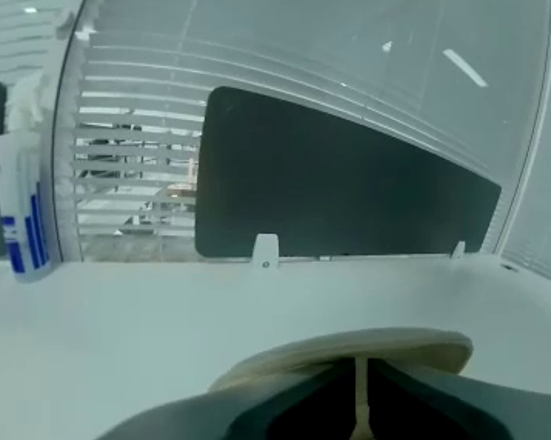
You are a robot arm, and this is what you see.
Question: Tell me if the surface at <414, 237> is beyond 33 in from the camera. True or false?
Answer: false

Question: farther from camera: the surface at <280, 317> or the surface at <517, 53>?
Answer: surface at <517, 53>

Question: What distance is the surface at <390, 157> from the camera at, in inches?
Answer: 15

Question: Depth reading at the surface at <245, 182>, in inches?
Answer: 14

